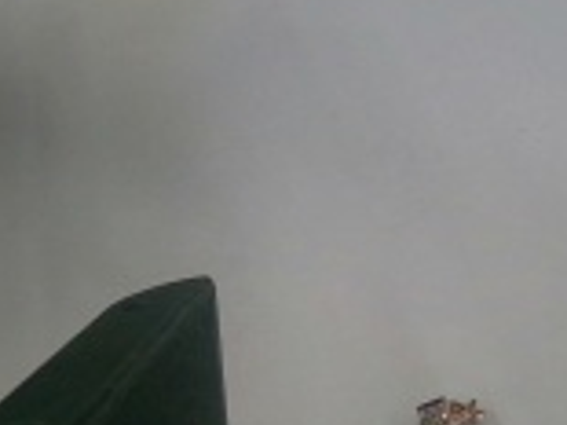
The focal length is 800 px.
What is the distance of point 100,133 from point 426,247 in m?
0.119

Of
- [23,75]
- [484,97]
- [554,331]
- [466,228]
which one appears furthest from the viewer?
[23,75]

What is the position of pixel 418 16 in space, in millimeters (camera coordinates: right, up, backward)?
(48, 68, -279)

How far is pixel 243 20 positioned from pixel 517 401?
7.19 inches

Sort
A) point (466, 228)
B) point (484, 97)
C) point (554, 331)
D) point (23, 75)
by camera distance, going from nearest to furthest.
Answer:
1. point (554, 331)
2. point (466, 228)
3. point (484, 97)
4. point (23, 75)

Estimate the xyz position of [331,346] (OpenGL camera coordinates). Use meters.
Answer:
(0.012, -0.032, -0.192)

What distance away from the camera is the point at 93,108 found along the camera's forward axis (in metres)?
0.282

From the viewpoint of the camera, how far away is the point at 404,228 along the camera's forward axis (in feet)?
0.696

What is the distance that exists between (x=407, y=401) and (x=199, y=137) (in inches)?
4.63

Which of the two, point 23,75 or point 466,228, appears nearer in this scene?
point 466,228

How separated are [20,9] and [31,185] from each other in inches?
4.22

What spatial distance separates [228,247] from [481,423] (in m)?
0.088

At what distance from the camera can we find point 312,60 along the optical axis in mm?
274

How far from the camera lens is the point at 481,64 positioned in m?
0.253

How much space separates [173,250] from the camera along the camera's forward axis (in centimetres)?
22.7

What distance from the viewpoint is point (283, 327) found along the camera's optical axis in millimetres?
199

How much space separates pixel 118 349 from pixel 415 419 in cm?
10.9

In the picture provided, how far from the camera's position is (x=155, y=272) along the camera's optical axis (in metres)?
0.223

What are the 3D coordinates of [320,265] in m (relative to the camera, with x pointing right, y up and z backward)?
(0.010, -0.014, -0.210)

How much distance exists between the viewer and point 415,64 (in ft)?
0.854

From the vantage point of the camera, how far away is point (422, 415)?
165 mm

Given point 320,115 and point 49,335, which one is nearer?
point 49,335
